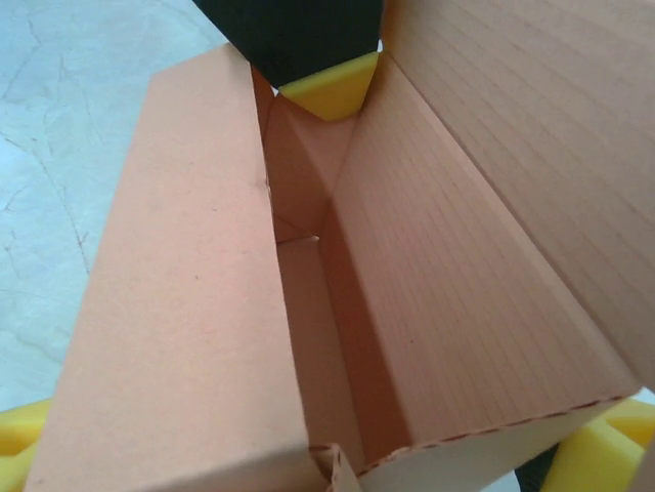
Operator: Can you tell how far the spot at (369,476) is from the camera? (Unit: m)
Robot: 0.073 metres.
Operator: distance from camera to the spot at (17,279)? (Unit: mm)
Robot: 178 millimetres.
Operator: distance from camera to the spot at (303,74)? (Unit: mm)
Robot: 133 millimetres.
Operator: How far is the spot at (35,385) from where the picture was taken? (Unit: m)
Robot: 0.157 metres.
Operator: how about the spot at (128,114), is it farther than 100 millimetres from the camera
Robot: Yes.
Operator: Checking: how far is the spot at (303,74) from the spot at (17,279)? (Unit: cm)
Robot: 15.5 centimetres.
